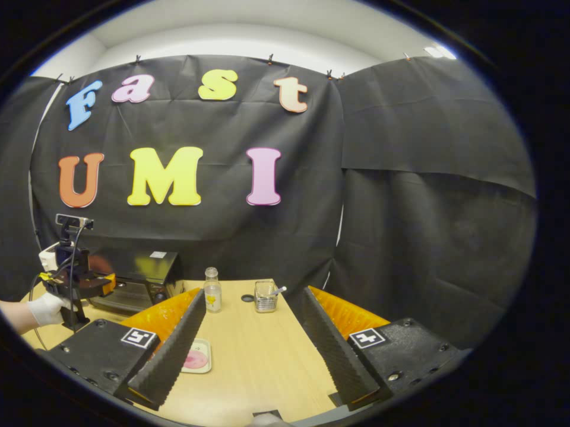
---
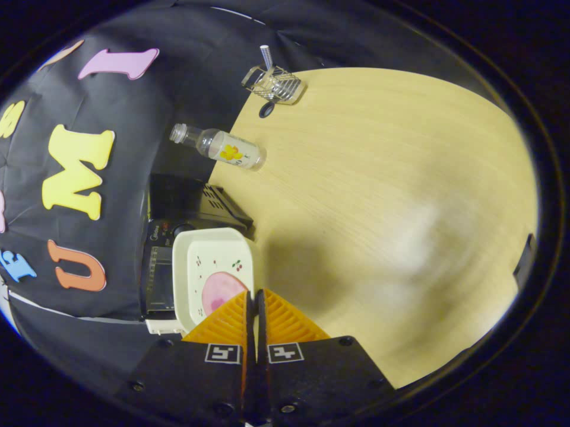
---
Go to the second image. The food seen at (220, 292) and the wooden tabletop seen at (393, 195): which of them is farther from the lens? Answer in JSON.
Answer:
{"value": "wooden tabletop"}
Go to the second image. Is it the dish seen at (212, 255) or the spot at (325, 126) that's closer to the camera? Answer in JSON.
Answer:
{"value": "dish seen at (212, 255)"}
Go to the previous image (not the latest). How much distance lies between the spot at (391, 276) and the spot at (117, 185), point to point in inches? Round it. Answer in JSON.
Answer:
{"value_in": 51}
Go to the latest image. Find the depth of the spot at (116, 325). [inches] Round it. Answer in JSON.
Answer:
{"value_in": 22}
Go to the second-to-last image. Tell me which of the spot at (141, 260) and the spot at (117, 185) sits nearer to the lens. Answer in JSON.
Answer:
{"value": "spot at (141, 260)"}
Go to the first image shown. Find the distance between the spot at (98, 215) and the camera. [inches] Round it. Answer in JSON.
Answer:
{"value_in": 21}
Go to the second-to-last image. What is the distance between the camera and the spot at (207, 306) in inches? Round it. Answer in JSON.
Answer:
{"value_in": 21}
